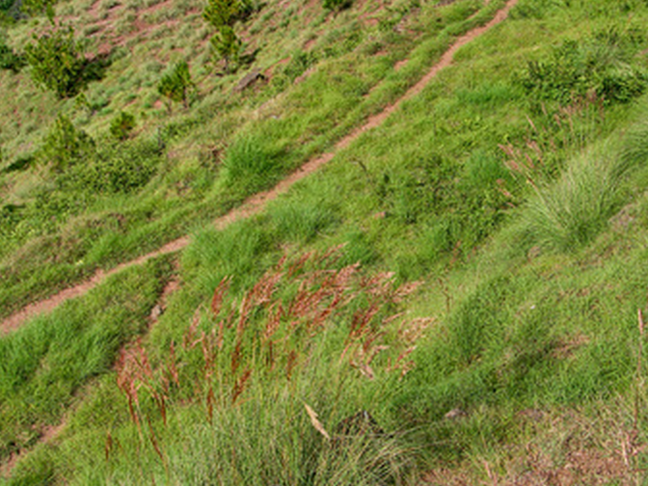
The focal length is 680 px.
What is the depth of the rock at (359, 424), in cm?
335.4
